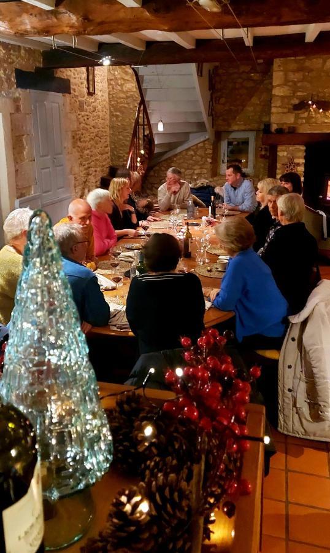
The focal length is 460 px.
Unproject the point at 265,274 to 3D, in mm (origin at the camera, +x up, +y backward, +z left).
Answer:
(9, -2797, -610)

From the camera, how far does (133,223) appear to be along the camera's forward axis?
5.06 meters

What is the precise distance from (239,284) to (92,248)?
1.50 m

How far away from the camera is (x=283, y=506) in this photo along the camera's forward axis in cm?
232

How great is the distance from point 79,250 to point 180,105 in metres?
7.51

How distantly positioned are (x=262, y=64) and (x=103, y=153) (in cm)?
368

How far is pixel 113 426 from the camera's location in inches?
37.2

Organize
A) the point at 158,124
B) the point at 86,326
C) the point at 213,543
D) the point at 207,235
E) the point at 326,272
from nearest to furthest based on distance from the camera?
the point at 213,543
the point at 86,326
the point at 207,235
the point at 326,272
the point at 158,124

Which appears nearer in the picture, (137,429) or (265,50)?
(137,429)

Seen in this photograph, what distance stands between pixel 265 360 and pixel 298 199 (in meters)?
1.27

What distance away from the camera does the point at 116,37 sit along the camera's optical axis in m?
5.39

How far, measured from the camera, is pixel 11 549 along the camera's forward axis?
58 cm

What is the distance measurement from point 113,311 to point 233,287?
2.37 ft

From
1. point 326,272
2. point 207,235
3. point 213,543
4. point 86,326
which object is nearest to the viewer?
point 213,543

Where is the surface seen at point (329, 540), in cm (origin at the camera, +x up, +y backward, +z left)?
(-122, -213, -76)

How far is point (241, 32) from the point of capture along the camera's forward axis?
18.0 ft

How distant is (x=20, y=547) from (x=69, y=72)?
763cm

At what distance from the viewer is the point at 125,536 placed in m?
0.68

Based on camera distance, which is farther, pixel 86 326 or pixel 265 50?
pixel 265 50

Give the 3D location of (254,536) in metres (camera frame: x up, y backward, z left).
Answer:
(-0.45, -0.79, -0.15)

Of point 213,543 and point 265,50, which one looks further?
point 265,50

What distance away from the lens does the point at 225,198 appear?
6367 millimetres

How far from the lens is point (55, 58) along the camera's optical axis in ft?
20.7
